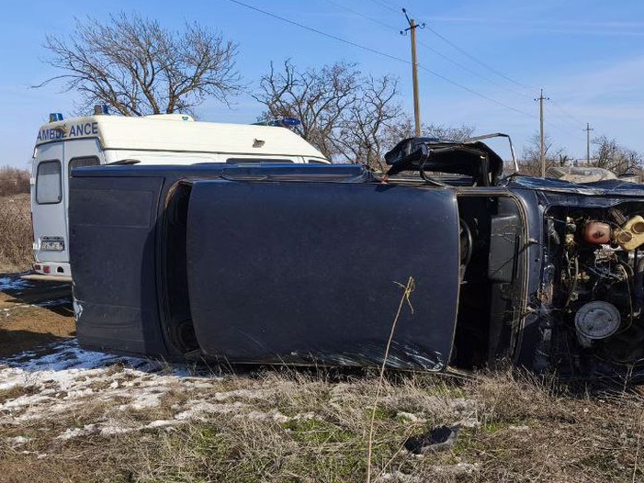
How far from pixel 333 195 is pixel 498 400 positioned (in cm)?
176

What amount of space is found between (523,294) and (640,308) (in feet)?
2.91

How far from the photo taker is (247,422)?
382cm

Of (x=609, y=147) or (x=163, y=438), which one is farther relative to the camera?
(x=609, y=147)

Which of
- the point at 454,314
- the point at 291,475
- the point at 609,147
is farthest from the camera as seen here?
the point at 609,147

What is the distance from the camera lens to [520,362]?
4242 mm

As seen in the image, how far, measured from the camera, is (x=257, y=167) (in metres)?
4.74

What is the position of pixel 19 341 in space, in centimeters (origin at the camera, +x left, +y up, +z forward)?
(346, -114, 700)

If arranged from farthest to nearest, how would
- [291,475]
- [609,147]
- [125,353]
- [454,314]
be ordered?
[609,147] → [125,353] → [454,314] → [291,475]

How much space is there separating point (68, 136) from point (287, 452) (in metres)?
6.41

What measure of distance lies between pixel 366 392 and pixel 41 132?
683 cm

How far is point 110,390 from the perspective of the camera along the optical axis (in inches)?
193

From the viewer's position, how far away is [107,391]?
16.0ft

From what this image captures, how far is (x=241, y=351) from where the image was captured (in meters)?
4.41

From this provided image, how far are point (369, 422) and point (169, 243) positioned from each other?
2.08 meters

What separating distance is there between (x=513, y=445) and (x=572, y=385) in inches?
44.5

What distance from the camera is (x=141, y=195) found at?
469 cm

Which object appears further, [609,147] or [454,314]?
[609,147]

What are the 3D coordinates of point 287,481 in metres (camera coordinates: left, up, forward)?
(0.18, -1.23, 3.10)

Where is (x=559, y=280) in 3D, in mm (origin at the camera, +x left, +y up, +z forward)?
(-1723, -284, 4377)

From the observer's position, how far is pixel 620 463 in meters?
3.18

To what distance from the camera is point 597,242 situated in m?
4.25

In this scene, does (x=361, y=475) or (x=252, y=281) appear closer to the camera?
(x=361, y=475)
